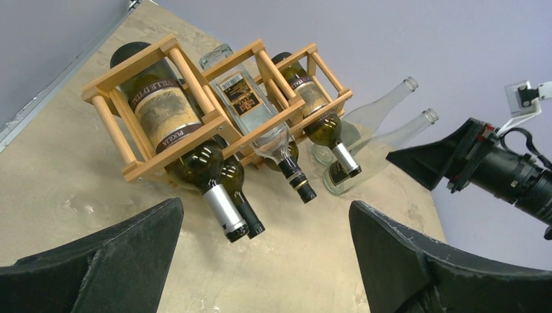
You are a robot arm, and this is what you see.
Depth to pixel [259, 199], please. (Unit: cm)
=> 58.7 centimetres
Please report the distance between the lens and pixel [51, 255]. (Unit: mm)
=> 76 millimetres
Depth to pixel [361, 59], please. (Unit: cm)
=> 83.3 centimetres
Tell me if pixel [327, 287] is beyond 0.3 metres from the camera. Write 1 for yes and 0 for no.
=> 1
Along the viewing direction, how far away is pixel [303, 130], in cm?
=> 60.3 centimetres
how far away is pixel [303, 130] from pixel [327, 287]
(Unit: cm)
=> 32.6 centimetres
